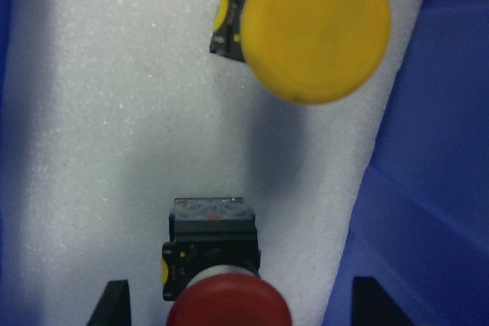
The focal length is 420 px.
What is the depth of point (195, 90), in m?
0.179
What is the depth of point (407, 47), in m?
0.181
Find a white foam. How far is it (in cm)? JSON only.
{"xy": [125, 119], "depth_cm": 18.1}
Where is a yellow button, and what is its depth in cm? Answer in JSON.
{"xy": [314, 25], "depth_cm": 10.0}
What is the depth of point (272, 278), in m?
0.203
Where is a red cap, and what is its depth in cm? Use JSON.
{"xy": [231, 316], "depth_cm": 12.0}
